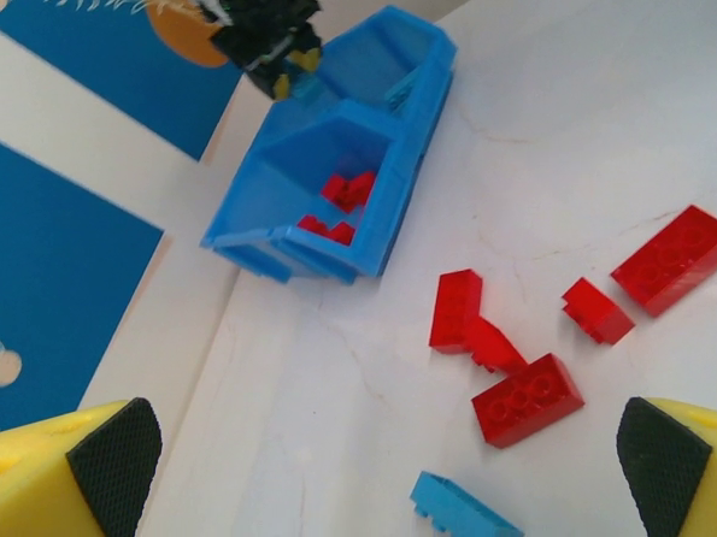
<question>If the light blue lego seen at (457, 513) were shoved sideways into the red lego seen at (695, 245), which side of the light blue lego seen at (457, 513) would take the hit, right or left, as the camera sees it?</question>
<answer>right</answer>
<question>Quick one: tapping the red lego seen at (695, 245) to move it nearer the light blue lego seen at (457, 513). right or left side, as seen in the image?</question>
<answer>right</answer>
